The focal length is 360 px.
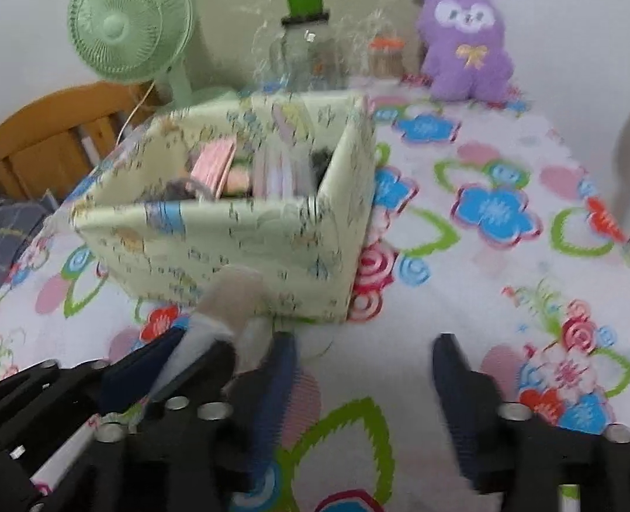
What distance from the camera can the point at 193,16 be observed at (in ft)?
1.31

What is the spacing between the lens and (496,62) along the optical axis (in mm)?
410

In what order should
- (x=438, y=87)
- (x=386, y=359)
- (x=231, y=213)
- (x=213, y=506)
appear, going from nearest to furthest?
(x=213, y=506) → (x=231, y=213) → (x=386, y=359) → (x=438, y=87)

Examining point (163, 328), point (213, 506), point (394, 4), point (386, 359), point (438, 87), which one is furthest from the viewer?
point (394, 4)

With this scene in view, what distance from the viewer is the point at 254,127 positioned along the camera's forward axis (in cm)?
30.4

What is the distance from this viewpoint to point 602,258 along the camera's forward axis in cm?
22.5

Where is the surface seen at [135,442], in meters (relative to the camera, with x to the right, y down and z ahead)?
(-0.045, 0.044, 0.071)

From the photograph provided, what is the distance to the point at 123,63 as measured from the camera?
0.42m

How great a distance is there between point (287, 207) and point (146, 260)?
11.9cm

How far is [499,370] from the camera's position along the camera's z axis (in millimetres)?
188

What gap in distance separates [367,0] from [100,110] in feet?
2.05

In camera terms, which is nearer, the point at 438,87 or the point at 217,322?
the point at 217,322

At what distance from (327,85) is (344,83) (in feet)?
0.19

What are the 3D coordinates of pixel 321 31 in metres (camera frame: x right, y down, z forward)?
(0.000, -0.316, 0.440)

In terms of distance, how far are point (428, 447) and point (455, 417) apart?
10.6cm

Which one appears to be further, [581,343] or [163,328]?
[163,328]

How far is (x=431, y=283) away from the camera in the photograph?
0.24m

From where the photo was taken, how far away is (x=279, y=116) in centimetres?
29.2

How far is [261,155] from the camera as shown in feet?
0.93

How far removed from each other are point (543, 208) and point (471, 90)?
25.0cm

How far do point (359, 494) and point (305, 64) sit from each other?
513mm

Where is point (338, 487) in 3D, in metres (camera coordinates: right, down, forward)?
(0.008, 0.122, 0.162)

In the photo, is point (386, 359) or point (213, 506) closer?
point (213, 506)
